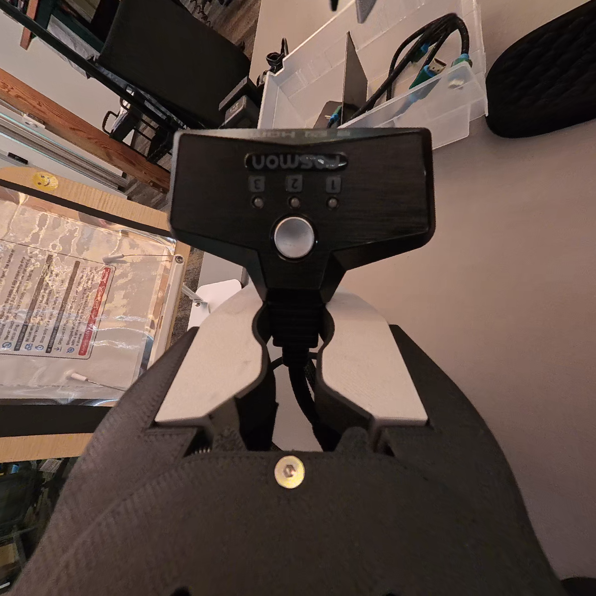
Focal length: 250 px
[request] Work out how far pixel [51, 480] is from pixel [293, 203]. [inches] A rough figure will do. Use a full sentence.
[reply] From pixel [51, 480] to pixel [293, 203] it is 153 inches.
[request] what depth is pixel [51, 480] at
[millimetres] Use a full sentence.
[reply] The camera sees pixel [51, 480] at a depth of 2478 millimetres.
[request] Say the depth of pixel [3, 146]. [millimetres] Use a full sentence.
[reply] The camera sees pixel [3, 146] at a depth of 2727 millimetres.
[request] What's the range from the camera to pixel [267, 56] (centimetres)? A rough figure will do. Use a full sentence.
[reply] Pixel [267, 56] lies at roughly 61 centimetres from the camera.
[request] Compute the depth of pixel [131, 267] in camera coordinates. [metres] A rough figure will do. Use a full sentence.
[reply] In camera coordinates, pixel [131, 267] has a depth of 0.36 metres.
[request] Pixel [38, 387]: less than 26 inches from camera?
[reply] Yes.
